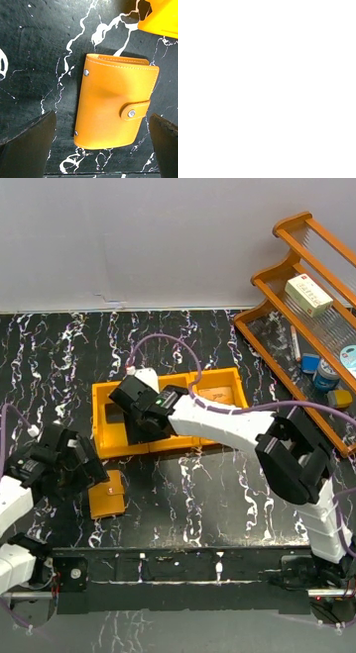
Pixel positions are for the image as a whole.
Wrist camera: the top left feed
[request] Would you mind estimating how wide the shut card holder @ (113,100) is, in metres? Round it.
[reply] 0.07
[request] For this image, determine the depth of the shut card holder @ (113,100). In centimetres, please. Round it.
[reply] 16
